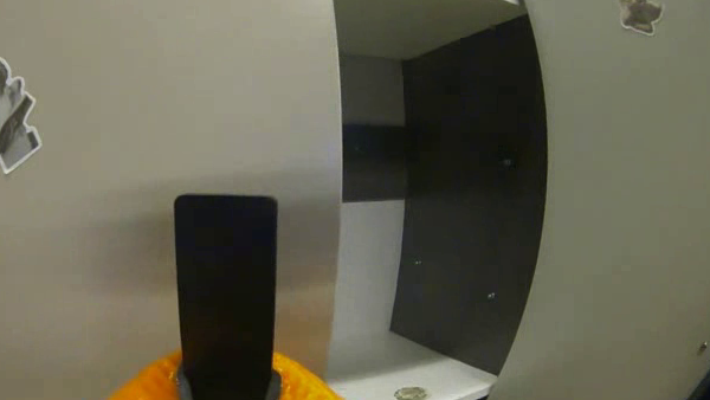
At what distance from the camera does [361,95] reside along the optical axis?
48.9cm

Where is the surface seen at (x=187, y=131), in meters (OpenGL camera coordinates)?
(-0.076, 0.036, -0.159)

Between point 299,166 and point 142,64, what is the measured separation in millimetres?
96

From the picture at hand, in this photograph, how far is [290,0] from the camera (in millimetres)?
178

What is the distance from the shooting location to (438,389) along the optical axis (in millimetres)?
343

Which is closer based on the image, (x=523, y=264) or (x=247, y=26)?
(x=247, y=26)

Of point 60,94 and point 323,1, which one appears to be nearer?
point 60,94

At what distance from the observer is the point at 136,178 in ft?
0.490

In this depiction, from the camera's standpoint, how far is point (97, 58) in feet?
0.436

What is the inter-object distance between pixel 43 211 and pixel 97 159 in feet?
0.131

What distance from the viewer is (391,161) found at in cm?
51.2

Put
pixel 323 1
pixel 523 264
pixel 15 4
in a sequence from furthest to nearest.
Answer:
pixel 523 264 → pixel 323 1 → pixel 15 4

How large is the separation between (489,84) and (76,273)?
398 mm

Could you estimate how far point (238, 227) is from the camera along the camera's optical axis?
4.34 inches

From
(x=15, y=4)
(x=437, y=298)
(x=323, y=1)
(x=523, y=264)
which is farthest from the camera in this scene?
(x=437, y=298)

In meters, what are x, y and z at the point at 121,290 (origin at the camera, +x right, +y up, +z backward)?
(-0.108, -0.052, -0.151)

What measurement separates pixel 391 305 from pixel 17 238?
491 millimetres

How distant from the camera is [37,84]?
0.119m

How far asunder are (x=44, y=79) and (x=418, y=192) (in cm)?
44.4

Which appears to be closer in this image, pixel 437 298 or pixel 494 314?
pixel 494 314

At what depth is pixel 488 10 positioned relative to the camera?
30.1 cm

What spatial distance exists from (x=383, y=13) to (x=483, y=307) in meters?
0.349

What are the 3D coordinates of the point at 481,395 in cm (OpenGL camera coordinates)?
(15.1, -22.3, -33.3)
